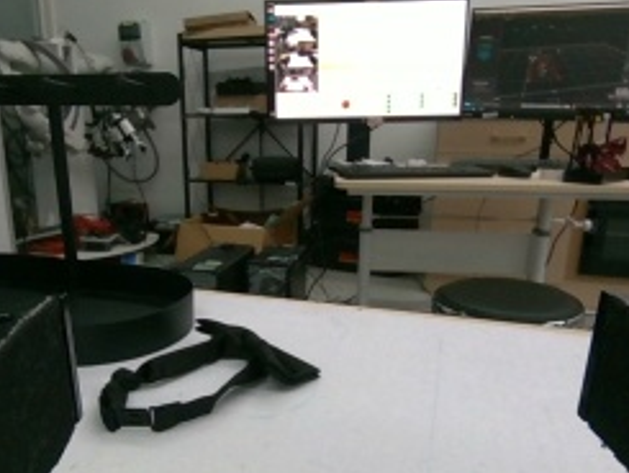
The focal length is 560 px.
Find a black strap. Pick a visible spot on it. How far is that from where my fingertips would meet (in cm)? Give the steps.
Where the fingertips would meet: pixel (313, 327), depth ≈ 11.2 cm
Black strap: pixel (234, 343), depth ≈ 38.1 cm
Ahead = object depth − fingertip depth = 38.1 − 11.2 = 26.9 cm
Right of the fingertips ≈ -3.2 cm
Down from the fingertips ≈ 2.7 cm
Straight-line distance = √(ahead² + right² + down²) = √(26.9² + (-3.2)² + 2.7²) = 27.2 cm
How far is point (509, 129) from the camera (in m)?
2.427
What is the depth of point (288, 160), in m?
3.267
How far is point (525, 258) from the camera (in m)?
1.959
